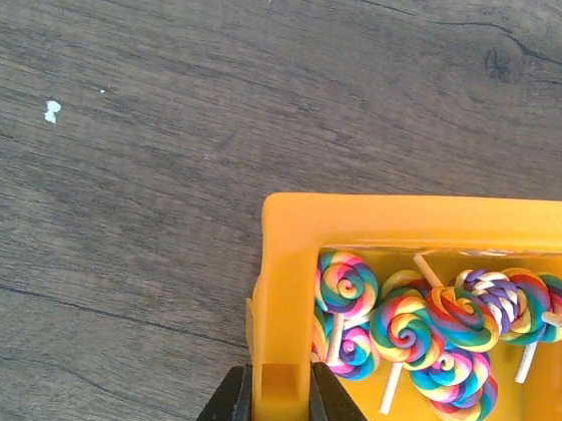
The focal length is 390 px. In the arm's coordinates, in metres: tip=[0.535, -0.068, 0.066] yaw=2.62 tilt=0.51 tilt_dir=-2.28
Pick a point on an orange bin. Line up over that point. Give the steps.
Orange bin: at (541, 418)
Going straight down, the gripper lands at: (265, 346)
Gap right in the picture ≈ 0.101 m
Gap up in the picture ≈ -0.027 m
Picture right, in the arm's axes = (cos(yaw), sin(yaw)) = (cos(2.62), sin(2.62)) = (-0.867, 0.498)
Picture up, in the arm's axes = (-sin(yaw), cos(yaw)) = (-0.498, -0.867)
Move = gap right × picture right + gap up × picture up = 0.101 × (-0.867, 0.498) + (-0.027) × (-0.498, -0.867) = (-0.074, 0.074) m
New position = tip + move = (0.535, -0.068) + (-0.074, 0.074) = (0.461, 0.006) m
Distance to move = √((-0.074)² + 0.074²) = 0.105 m
Already lined up (within 0.02 m)? 0.105 ≥ 0.02, so no
